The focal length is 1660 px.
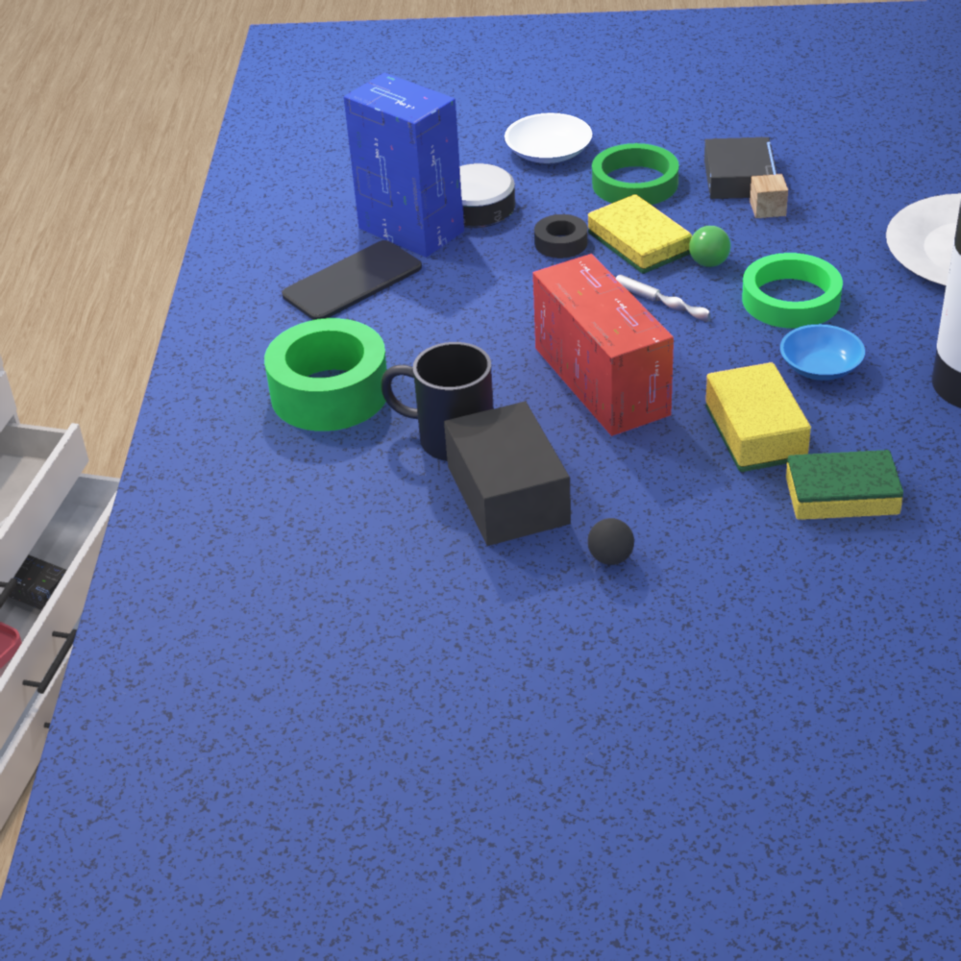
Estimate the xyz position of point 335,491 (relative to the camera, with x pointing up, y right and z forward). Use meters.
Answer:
(-0.010, -0.131, 1.506)

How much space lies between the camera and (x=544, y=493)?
1423 millimetres

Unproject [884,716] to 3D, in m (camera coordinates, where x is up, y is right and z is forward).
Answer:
(-0.181, 0.310, 1.276)

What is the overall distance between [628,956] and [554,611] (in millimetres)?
331

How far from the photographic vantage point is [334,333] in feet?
5.29

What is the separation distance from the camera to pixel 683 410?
5.142ft

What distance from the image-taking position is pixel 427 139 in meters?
1.70

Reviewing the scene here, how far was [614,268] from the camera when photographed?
175.1 cm

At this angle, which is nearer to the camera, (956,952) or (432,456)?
(956,952)

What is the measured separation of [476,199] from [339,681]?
0.67 metres

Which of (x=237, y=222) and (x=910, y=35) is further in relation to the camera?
(x=910, y=35)

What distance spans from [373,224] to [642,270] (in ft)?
0.99

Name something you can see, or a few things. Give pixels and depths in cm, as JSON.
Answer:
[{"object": "block", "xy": [769, 196], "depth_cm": 179.2}]

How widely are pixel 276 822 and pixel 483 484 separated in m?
0.35

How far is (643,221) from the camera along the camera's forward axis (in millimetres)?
1770

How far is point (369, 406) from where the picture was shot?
1.57 meters

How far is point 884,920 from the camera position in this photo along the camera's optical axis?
114.1 centimetres

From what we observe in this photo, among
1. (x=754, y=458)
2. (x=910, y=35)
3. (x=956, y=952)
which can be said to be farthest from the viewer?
(x=910, y=35)
